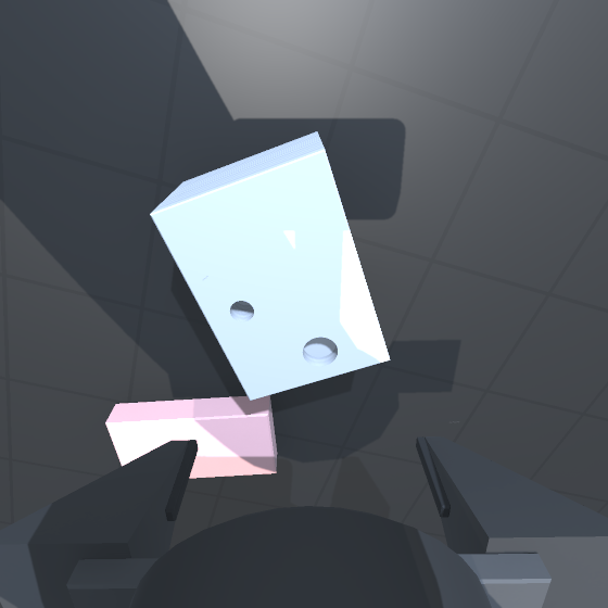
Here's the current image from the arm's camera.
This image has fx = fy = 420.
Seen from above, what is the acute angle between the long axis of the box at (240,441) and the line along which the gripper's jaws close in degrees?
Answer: 3
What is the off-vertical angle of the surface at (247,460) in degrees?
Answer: 90
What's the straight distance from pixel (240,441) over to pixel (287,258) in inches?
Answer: 4.5
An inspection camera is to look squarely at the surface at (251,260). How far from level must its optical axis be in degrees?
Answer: 90
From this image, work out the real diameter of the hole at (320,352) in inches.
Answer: 0.5
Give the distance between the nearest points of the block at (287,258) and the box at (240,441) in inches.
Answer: 1.3
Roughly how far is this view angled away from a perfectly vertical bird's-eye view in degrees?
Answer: 28
